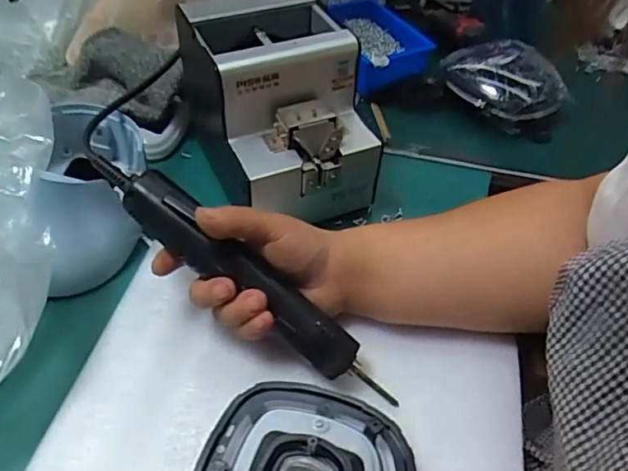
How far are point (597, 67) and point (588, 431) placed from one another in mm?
621

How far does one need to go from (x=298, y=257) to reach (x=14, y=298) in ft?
0.635

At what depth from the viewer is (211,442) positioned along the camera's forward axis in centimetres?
33.4

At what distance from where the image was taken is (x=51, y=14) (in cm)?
64.4

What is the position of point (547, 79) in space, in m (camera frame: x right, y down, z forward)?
(0.260, -0.174, 0.597)

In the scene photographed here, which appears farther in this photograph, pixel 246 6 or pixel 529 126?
pixel 529 126

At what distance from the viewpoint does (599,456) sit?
0.266 metres

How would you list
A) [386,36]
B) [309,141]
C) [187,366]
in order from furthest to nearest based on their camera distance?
1. [386,36]
2. [309,141]
3. [187,366]

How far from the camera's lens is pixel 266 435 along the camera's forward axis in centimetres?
32.4

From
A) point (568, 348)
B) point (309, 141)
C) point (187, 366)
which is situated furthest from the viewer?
point (309, 141)

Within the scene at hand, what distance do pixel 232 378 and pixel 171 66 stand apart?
1.051ft

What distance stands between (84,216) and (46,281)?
7.2cm

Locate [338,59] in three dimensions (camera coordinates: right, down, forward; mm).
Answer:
(20, -147, 443)

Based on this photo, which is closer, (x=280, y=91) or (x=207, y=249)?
(x=207, y=249)

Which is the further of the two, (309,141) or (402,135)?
(402,135)

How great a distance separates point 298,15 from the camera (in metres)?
0.491

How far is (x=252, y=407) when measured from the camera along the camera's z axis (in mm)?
350

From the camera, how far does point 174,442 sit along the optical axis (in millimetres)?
347

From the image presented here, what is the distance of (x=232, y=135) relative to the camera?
0.442 meters

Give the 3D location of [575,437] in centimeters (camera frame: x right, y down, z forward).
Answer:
(13.8, 10.7, 28.2)

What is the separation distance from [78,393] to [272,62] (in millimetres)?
285

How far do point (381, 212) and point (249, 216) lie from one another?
7.45 inches

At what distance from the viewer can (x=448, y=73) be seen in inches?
24.77
